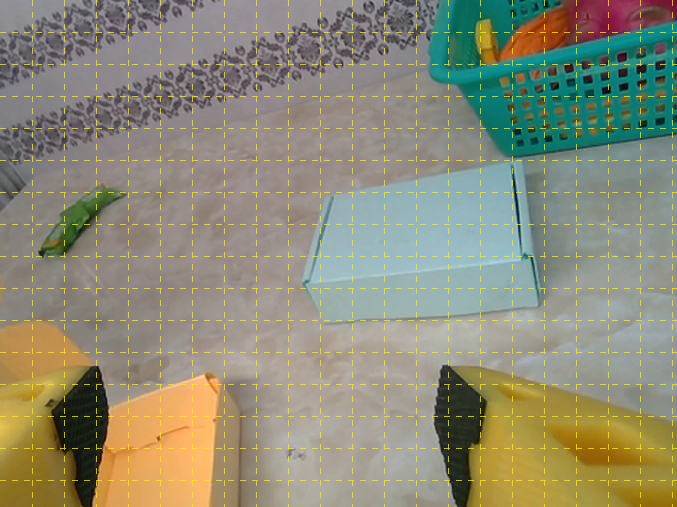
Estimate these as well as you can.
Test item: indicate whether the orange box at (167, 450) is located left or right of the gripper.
Left.
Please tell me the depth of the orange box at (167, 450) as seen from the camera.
0.364 m.
